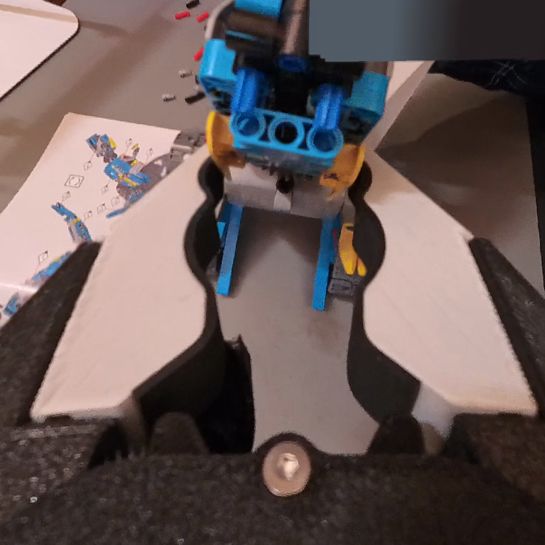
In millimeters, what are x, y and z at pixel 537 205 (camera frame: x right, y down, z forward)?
(227, -59, 355)

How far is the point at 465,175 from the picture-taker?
0.366 meters

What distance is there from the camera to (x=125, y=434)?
7.0cm

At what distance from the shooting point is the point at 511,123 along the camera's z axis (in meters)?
0.391

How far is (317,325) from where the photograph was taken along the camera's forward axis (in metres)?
0.313

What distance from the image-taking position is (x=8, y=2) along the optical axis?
0.415m

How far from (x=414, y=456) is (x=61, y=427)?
4.7cm

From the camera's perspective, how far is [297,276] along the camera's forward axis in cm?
32.6

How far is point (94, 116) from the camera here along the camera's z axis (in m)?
0.372

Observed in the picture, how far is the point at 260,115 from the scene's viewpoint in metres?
0.084

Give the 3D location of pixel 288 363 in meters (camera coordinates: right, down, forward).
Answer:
(0.012, 0.056, 0.304)

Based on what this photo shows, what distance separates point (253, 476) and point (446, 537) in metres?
0.022

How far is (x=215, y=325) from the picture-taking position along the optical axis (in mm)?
78

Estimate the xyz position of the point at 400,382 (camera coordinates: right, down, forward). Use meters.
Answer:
(0.020, 0.016, 0.071)
